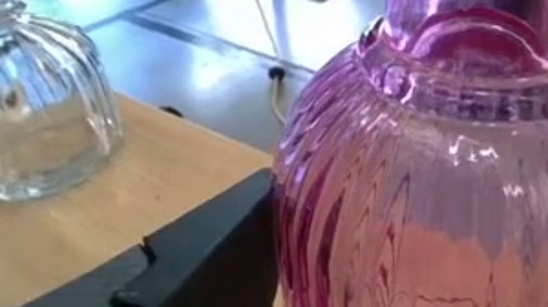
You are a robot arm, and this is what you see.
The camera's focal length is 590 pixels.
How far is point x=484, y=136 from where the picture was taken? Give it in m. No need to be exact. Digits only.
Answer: 0.08
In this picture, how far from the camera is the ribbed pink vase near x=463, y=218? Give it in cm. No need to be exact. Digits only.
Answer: 8
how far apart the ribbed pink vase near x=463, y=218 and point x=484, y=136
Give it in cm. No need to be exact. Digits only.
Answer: 1
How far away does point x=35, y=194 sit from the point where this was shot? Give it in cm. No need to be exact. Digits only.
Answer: 26
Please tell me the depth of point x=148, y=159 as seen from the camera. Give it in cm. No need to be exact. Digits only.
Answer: 28
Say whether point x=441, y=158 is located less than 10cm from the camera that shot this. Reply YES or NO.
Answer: YES.
